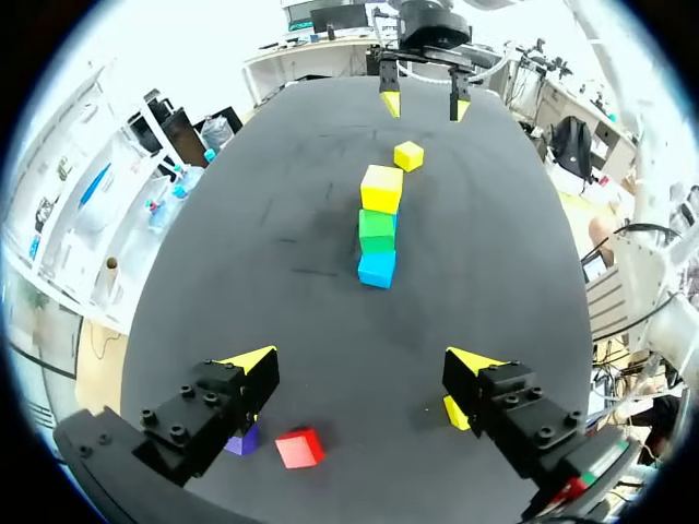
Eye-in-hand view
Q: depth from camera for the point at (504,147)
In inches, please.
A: Measured from the camera, the point at (504,147) is 13.2 inches away.
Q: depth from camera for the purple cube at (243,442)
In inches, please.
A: Measured from the camera, the purple cube at (243,442) is 5.7 inches away.
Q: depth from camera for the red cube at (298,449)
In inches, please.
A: Measured from the camera, the red cube at (298,449) is 5.6 inches away.
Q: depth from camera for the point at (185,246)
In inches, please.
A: Measured from the camera, the point at (185,246) is 11.3 inches away.
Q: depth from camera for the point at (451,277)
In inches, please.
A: Measured from the camera, the point at (451,277) is 9.1 inches away.
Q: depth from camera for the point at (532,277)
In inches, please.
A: Measured from the camera, the point at (532,277) is 8.7 inches away.
